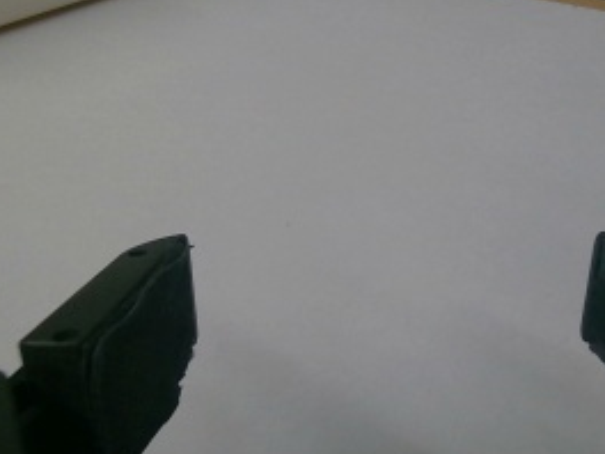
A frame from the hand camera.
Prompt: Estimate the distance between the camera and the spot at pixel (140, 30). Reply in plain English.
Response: I'd estimate 340 millimetres.

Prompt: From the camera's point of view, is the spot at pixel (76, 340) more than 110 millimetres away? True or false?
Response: False

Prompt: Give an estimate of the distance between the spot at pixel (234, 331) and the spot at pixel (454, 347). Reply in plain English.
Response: About 67 millimetres, straight-line.

